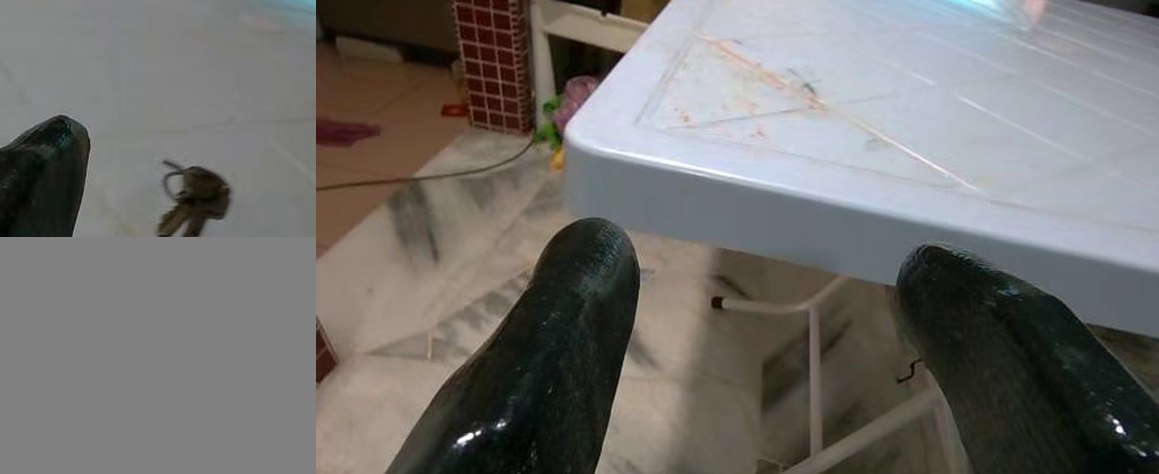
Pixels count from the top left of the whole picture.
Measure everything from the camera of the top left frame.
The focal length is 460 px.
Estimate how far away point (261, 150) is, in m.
0.25
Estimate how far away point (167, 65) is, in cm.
30.8
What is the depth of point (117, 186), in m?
0.19
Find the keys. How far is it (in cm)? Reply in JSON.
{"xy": [192, 201], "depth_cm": 19.5}
